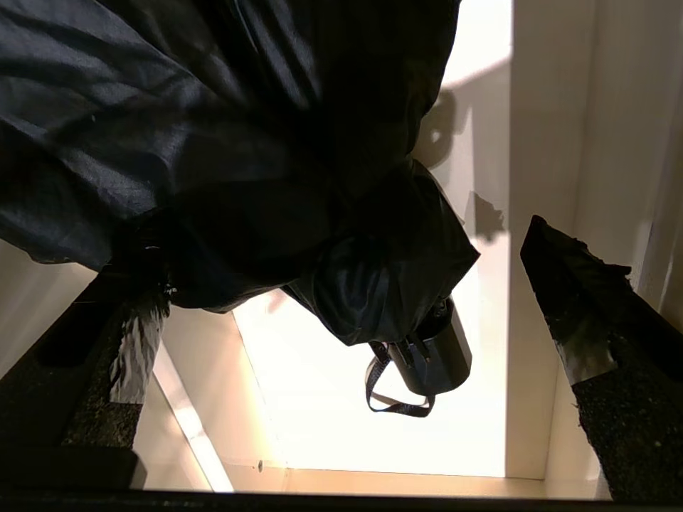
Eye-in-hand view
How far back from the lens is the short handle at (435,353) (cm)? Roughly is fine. 22 centimetres.
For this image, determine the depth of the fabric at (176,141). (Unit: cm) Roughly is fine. Roughly 11 centimetres from the viewpoint.
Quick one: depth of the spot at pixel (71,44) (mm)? Approximately 99 millimetres.
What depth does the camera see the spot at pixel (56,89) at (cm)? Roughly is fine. 10 centimetres from the camera.
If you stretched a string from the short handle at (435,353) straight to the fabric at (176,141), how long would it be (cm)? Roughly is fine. Looks like 16 centimetres.
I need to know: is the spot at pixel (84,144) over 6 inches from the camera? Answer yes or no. No.
